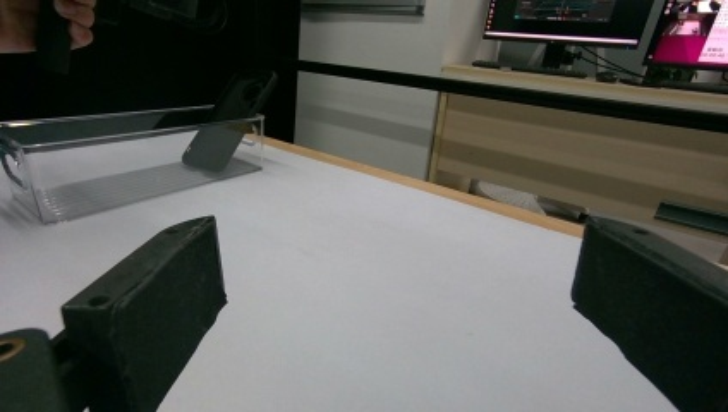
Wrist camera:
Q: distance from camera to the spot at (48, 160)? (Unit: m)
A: ~0.316 meters
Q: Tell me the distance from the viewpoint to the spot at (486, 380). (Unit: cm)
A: ~21.3 centimeters
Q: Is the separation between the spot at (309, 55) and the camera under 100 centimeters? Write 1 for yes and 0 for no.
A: 0
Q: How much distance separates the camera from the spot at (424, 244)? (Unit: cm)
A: ~35.9 centimeters
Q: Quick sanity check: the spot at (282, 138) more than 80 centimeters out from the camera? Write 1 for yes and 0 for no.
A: 1
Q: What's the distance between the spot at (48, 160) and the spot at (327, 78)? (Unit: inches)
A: ~60.9 inches
